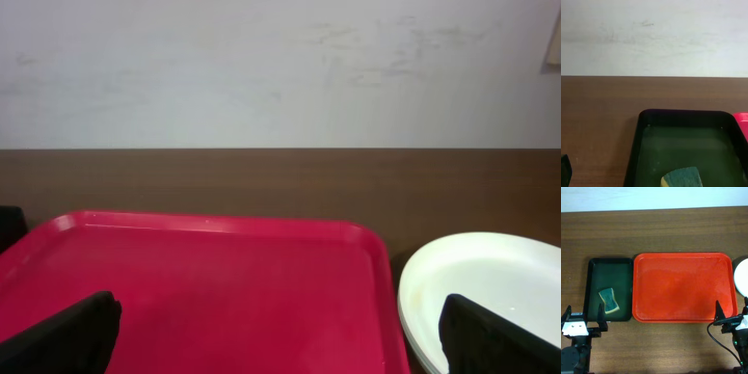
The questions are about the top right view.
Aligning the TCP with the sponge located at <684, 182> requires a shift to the right.
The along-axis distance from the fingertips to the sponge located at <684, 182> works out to 3.7 in.
